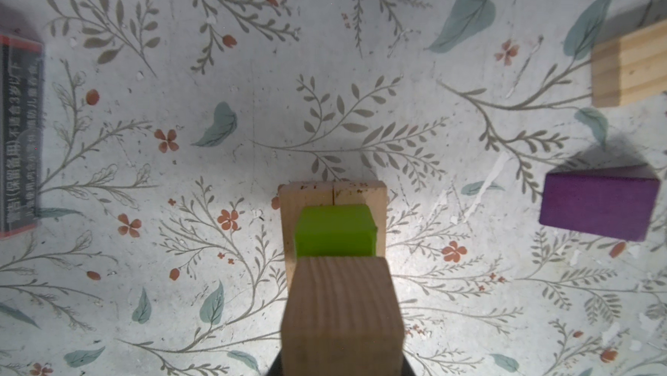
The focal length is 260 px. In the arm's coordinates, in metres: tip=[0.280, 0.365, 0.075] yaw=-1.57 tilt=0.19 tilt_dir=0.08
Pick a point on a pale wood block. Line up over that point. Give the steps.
Pale wood block: at (341, 332)
Going straight down, the gripper lands at: (341, 265)
Error right in the image ≈ 0.001 m
Error up in the image ≈ 0.030 m, ignoring height (the point only appears below the landing spot because of the viewpoint)
Image right, in the arm's axes = (cos(yaw), sin(yaw)) = (cos(-1.57), sin(-1.57)) = (0.001, -1.000)
Image up, in the arm's axes = (-sin(yaw), cos(yaw)) = (1.000, 0.001)
Move = error right * image right + error up * image up = 0.001 * (0.001, -1.000) + 0.030 * (1.000, 0.001) = (0.030, -0.001) m
New position = tip + move = (0.280, 0.365) + (0.030, -0.001) = (0.310, 0.364) m
Length of the move = sqrt(0.030^2 + (-0.001)^2) = 0.030 m
Lined up before the move (within 0.02 m)? 0.030 >= 0.02, so no
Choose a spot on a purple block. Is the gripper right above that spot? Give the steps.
Purple block: at (596, 201)
Going straight down, the gripper lands at: (341, 265)
Error right in the image ≈ 0.133 m
Error up in the image ≈ 0.041 m
Image right, in the arm's axes = (cos(yaw), sin(yaw)) = (cos(-1.57), sin(-1.57)) = (0.001, -1.000)
Image up, in the arm's axes = (-sin(yaw), cos(yaw)) = (1.000, 0.001)
Move = error right * image right + error up * image up = 0.133 * (0.001, -1.000) + 0.041 * (1.000, 0.001) = (0.041, -0.133) m
New position = tip + move = (0.280, 0.365) + (0.041, -0.133) = (0.321, 0.232) m
Length of the move = sqrt(0.041^2 + (-0.133)^2) = 0.139 m
Lined up (within 0.02 m)? 0.139 >= 0.02, so no
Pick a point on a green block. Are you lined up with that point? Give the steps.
Green block: at (349, 234)
Going straight down, the gripper lands at: (341, 265)
Error right in the image ≈ 0.004 m
Error up in the image ≈ 0.041 m
Image right, in the arm's axes = (cos(yaw), sin(yaw)) = (cos(-1.57), sin(-1.57)) = (0.001, -1.000)
Image up, in the arm's axes = (-sin(yaw), cos(yaw)) = (1.000, 0.001)
Move = error right * image right + error up * image up = 0.004 * (0.001, -1.000) + 0.041 * (1.000, 0.001) = (0.041, -0.004) m
New position = tip + move = (0.280, 0.365) + (0.041, -0.004) = (0.321, 0.361) m
Length of the move = sqrt(0.041^2 + (-0.004)^2) = 0.041 m
Lined up (within 0.02 m)? 0.041 >= 0.02, so no
